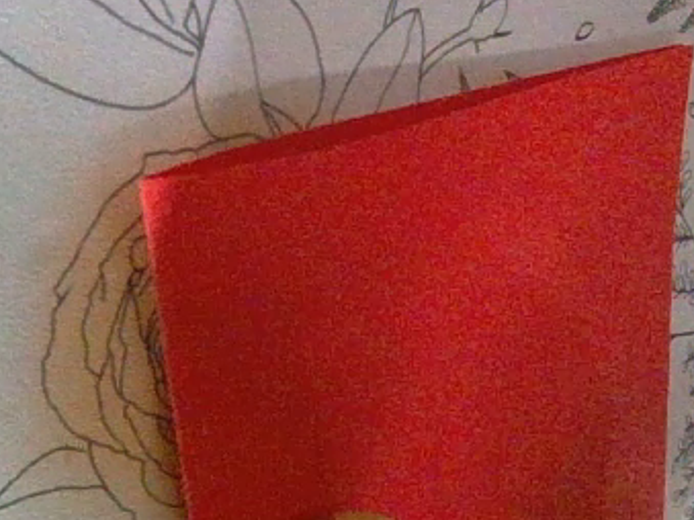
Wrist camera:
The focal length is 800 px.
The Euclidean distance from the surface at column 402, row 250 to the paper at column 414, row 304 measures 0.7 centimeters.
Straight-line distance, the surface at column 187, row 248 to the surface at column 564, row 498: 8.0 centimeters.
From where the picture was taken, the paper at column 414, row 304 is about 9.2 centimeters away.
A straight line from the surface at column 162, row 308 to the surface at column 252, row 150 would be 1.7 centimeters long.
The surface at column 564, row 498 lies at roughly 12.4 centimeters from the camera.
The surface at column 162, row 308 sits 7.3 centimeters from the camera.
